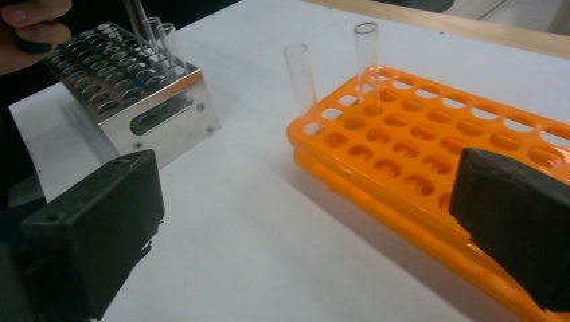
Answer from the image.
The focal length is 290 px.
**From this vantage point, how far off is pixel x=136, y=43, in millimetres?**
approximately 339mm

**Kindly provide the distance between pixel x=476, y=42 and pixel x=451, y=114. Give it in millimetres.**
approximately 222mm

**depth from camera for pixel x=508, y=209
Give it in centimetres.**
approximately 7cm

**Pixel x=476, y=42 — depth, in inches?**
approximately 14in

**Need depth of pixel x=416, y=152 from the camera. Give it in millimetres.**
approximately 201mm

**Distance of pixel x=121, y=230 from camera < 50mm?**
no

